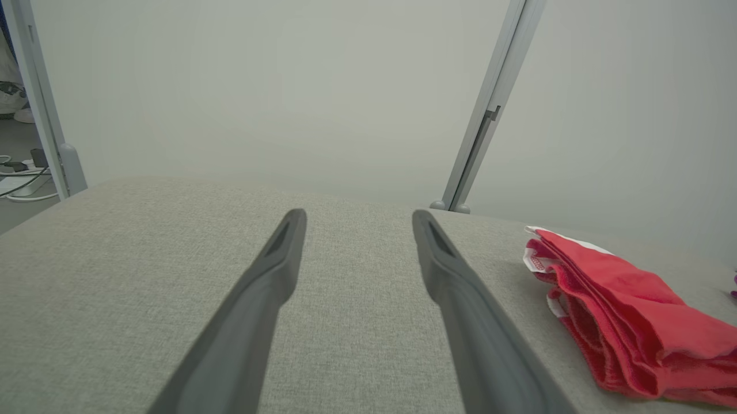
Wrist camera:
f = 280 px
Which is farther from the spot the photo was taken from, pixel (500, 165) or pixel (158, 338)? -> pixel (500, 165)
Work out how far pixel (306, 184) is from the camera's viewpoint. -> 0.748 metres
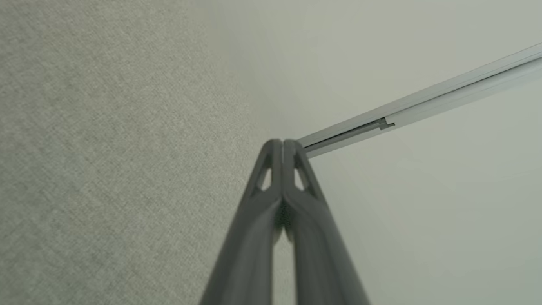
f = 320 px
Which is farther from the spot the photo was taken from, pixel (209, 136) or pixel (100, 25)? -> pixel (209, 136)
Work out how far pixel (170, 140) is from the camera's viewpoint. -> 0.242 metres
